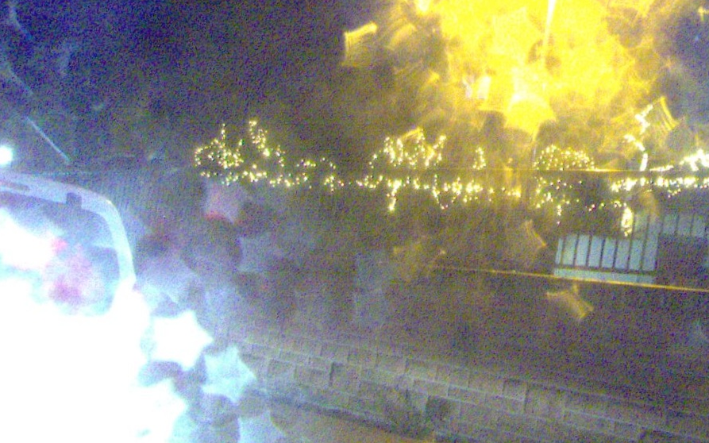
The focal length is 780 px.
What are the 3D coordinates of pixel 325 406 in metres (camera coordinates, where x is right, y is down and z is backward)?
(-0.31, 1.94, -8.52)

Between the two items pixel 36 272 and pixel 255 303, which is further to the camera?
pixel 255 303

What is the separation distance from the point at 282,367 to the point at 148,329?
181 inches

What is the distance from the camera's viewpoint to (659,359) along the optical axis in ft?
20.8

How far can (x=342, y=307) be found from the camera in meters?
8.66

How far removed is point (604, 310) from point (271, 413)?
13.2 ft

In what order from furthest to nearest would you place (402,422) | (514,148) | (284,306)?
1. (514,148)
2. (284,306)
3. (402,422)

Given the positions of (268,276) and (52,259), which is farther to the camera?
(268,276)

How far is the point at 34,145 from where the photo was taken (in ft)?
13.8

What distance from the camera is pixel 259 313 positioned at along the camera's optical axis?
31.0ft

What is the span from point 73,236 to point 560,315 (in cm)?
434

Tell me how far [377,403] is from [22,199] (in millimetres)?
4775

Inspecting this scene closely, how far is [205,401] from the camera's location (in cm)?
881

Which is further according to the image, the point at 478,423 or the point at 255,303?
the point at 255,303

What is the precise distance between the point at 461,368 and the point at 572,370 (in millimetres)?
1174

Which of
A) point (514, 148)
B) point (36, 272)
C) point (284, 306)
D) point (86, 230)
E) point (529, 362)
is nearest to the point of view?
point (36, 272)

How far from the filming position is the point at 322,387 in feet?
28.3

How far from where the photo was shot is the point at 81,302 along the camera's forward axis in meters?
4.31

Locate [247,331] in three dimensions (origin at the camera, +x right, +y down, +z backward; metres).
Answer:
(-1.25, 1.27, -9.52)

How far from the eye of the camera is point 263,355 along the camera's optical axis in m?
9.34

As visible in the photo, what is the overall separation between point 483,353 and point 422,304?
0.89 metres

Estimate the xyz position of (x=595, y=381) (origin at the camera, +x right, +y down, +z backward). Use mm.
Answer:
(2139, 1359, -6664)

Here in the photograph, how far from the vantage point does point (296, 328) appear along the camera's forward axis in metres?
9.05
